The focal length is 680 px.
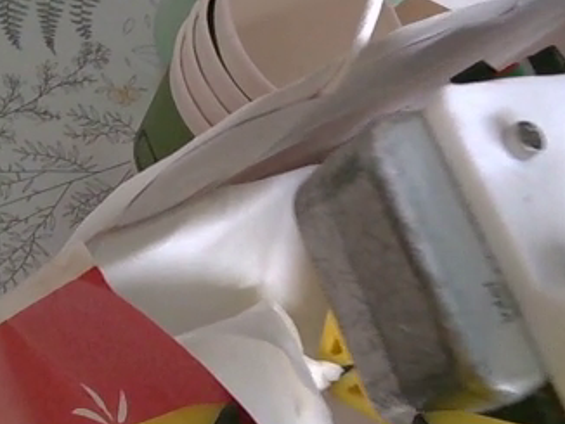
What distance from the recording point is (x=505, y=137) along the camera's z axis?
0.309 ft

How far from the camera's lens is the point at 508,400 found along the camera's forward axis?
84mm

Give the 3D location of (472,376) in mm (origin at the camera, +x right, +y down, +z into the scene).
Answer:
(24, 20, 83)

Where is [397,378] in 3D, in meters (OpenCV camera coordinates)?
(0.016, 0.023, 0.095)

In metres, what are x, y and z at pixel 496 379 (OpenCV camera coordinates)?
(0.026, 0.021, 0.082)

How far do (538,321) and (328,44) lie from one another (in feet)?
0.840

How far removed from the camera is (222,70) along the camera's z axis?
261 mm

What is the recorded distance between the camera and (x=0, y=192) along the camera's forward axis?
347 mm

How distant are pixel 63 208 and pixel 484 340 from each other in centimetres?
30.8

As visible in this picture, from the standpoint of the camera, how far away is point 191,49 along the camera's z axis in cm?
27.8

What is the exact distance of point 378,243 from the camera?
0.299 feet

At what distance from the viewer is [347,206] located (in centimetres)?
9.6

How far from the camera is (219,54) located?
26.2 cm

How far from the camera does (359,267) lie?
3.78 inches
